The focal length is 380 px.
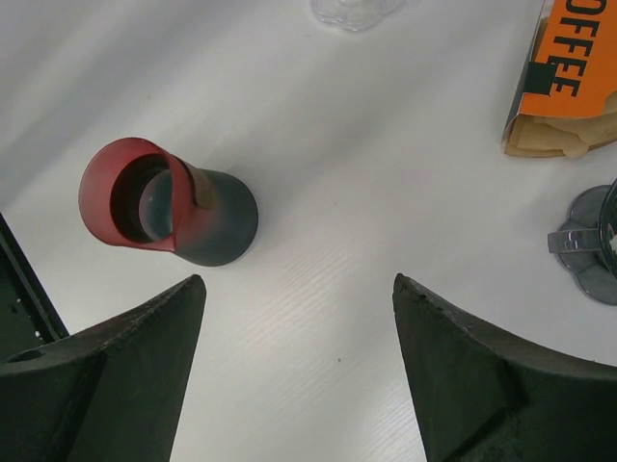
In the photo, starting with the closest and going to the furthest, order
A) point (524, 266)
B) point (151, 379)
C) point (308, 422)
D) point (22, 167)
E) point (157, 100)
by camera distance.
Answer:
point (151, 379), point (524, 266), point (308, 422), point (157, 100), point (22, 167)

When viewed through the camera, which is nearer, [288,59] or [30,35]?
[288,59]

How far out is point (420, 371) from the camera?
115 millimetres

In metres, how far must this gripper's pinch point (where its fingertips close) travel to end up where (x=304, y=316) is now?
0.194

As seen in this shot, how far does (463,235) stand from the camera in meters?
0.314

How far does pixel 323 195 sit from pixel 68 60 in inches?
13.48

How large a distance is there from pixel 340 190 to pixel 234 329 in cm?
16.1

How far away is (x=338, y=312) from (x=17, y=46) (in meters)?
0.489

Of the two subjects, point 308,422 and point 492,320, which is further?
point 308,422

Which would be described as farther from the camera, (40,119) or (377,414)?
(40,119)

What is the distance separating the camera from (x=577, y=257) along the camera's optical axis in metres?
0.283

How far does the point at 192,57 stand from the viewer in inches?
15.43

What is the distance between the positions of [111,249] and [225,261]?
0.132m

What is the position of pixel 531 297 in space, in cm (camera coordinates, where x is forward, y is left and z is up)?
(29.8, -17.8, -5.1)

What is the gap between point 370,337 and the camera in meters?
0.322

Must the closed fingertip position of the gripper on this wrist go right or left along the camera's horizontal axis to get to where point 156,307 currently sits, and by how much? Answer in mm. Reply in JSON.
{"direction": "left", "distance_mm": 39}

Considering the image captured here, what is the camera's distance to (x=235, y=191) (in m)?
0.335

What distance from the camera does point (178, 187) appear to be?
0.780 feet

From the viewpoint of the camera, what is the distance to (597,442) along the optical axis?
5.2 cm

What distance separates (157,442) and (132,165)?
216 mm

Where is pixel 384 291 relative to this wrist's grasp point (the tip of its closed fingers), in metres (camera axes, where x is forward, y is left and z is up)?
(0.174, -0.068, -0.029)

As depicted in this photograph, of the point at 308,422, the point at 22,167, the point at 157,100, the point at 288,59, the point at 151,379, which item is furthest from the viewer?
the point at 22,167

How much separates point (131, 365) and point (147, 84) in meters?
0.391

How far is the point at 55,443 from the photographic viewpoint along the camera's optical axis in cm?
6.2

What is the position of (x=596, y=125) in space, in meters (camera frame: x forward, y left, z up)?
(0.265, -0.204, 0.077)

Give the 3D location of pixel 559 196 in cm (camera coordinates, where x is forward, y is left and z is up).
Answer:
(30.1, -20.3, 3.0)

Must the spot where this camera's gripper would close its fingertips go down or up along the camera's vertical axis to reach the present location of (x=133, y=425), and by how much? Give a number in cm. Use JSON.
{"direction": "down", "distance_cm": 2.4}
